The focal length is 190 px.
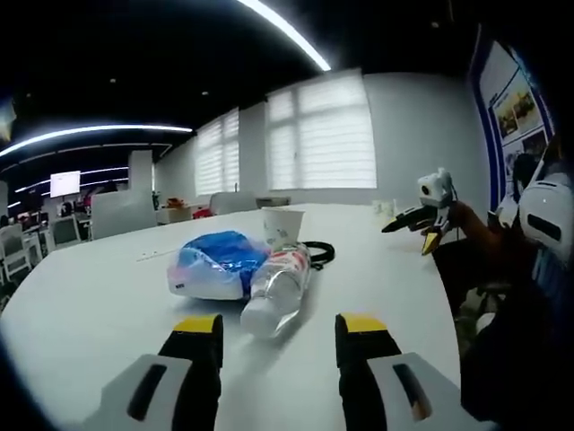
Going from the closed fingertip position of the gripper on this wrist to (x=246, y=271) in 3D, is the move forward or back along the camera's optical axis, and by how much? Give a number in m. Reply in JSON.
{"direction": "forward", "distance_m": 0.063}

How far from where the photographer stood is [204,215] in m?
2.85

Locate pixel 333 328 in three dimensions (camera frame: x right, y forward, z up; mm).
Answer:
(49, 173, -104)

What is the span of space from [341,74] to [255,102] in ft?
5.37

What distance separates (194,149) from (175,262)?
494.1cm

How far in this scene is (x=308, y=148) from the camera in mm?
2587

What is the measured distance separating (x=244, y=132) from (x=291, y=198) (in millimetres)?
1587

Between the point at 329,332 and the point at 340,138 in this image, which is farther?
the point at 340,138

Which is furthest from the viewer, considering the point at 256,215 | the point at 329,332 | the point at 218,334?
the point at 256,215

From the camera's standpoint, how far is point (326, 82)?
2.17m

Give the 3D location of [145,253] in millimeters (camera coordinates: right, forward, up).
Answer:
(-384, 415, -72)

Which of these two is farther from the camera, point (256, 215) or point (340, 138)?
point (340, 138)

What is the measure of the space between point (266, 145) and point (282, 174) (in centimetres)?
60.2

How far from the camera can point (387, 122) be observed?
187.4cm

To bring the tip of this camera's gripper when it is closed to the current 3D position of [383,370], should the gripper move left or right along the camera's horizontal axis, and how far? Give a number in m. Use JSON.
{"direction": "right", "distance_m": 0.039}

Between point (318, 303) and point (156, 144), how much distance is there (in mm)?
6036

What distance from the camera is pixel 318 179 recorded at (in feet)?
8.54

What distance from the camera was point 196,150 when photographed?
4.07 metres

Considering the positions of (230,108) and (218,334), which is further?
(230,108)

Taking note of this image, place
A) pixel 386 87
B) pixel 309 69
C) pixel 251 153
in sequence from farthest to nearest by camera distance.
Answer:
pixel 251 153
pixel 309 69
pixel 386 87

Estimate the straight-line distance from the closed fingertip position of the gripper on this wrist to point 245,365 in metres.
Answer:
0.07

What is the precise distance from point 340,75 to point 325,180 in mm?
1641

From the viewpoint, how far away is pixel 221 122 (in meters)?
3.45

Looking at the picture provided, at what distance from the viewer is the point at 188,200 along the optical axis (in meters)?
4.59

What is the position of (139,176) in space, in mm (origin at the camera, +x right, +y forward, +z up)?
(-4305, 4235, 1500)

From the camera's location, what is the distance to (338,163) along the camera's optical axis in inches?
94.53

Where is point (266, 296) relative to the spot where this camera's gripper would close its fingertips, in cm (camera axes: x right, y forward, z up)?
(-1.4, 3.6, -1.1)
